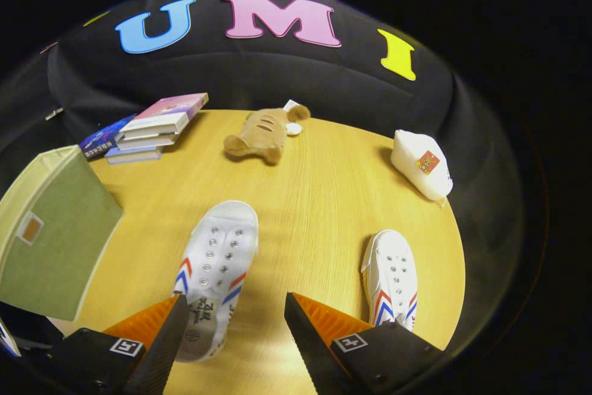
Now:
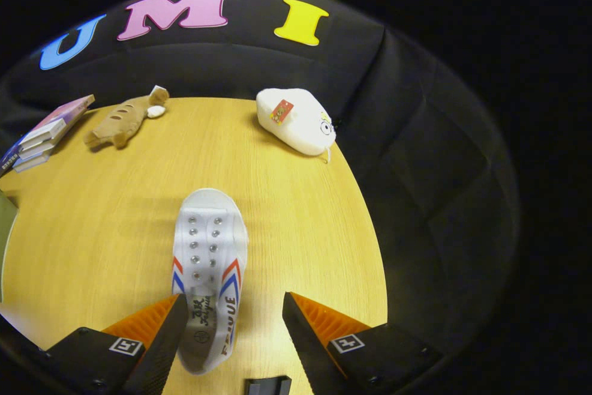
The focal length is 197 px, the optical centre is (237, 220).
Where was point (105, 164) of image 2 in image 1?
[253, 179]
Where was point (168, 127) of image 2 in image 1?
[310, 149]
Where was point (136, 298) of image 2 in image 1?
hidden
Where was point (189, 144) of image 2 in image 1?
[344, 175]
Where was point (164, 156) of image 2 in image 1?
[326, 183]
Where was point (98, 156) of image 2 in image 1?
[240, 167]
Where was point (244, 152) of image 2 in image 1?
[389, 190]
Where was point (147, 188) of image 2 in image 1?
[323, 216]
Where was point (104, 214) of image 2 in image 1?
[280, 238]
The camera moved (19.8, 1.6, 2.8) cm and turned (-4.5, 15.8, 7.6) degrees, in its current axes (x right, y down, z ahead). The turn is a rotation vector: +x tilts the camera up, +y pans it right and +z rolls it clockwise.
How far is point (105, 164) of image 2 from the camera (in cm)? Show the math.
Match in image 1: (253, 179)
Lens distortion: too large to triangulate
Estimated depth ≈ 32.5 cm
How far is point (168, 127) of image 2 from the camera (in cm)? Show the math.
Match in image 1: (310, 149)
Lens distortion: too large to triangulate
Estimated depth ≈ 40.5 cm
